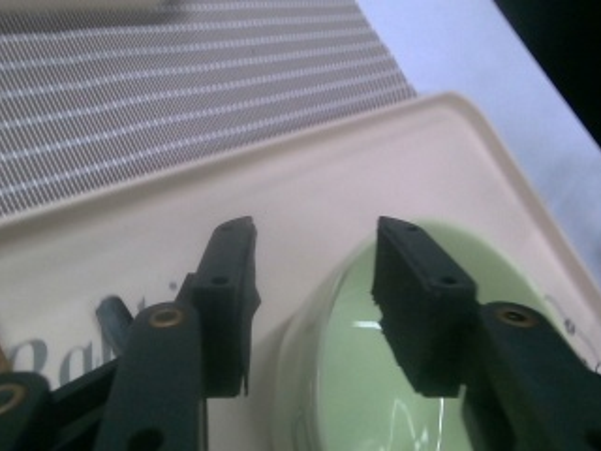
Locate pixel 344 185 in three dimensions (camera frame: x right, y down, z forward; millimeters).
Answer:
(24, -22, 224)

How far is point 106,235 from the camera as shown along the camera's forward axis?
0.477 ft

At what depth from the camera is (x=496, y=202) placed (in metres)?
0.30

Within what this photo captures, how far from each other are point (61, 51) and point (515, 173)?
30.3cm

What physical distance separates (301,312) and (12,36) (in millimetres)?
163

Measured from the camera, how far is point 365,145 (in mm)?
246

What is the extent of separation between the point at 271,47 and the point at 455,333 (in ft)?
0.69

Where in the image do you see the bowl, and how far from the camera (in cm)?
(367, 357), 18.2 cm

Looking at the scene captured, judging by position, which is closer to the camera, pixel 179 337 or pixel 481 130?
pixel 179 337

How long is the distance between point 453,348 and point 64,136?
0.508ft

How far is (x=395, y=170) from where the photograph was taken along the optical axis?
0.829 feet

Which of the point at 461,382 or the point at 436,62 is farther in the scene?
the point at 436,62

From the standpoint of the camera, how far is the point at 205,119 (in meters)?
0.19

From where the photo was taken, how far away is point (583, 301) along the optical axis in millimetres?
309

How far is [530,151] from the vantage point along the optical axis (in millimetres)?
367

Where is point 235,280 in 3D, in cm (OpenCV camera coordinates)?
(-1.2, 1.0, 7.3)

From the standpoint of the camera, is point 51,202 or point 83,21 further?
point 83,21

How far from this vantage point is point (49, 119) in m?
0.15
